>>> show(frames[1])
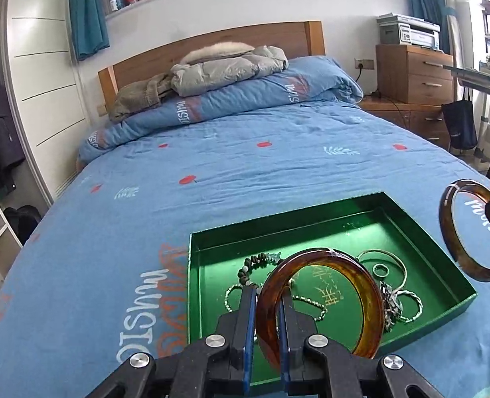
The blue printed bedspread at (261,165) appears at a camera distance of 577 mm.
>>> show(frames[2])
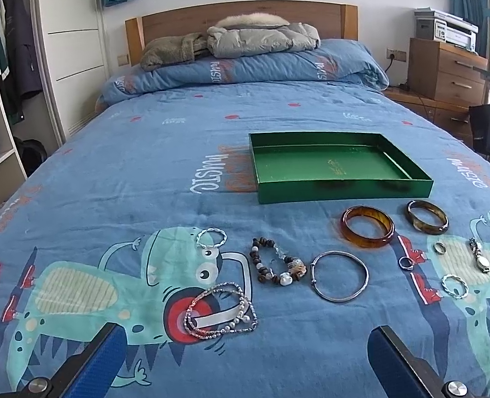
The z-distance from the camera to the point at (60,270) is 338 mm.
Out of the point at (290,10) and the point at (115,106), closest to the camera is the point at (115,106).
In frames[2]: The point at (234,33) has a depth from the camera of 1334 mm.
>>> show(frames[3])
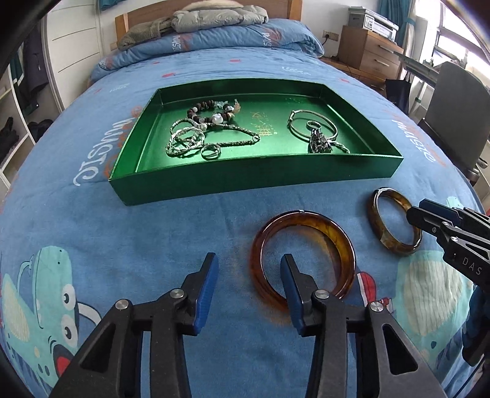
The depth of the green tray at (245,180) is 151 mm.
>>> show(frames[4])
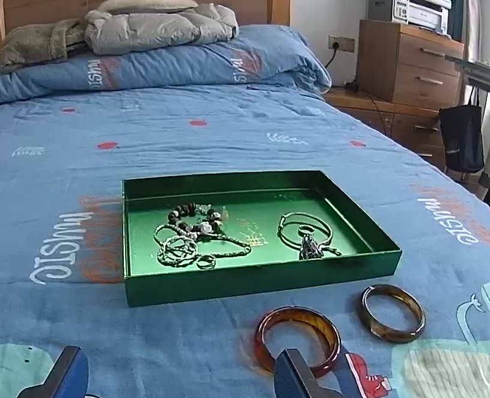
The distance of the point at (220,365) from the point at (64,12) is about 1840 mm.
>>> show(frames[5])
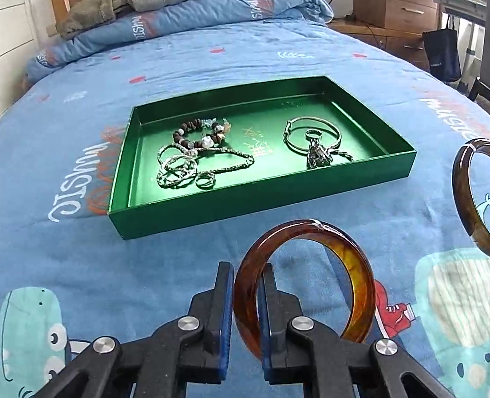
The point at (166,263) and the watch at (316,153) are 183 mm apart.
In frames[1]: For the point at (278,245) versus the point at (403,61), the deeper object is the point at (403,61).
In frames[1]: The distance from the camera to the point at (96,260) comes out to 382 mm.
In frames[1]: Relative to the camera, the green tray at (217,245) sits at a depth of 345 mm.
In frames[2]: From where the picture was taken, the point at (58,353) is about 233 mm away.
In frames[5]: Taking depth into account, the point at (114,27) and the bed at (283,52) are 877 mm apart.
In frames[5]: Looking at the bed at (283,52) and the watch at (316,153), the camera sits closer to the watch.
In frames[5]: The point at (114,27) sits 969 mm from the camera.
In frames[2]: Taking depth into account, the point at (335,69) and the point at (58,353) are 1589 mm apart.
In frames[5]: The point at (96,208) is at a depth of 261 mm.
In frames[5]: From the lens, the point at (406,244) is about 202 mm away.
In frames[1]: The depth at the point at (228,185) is 518 mm.
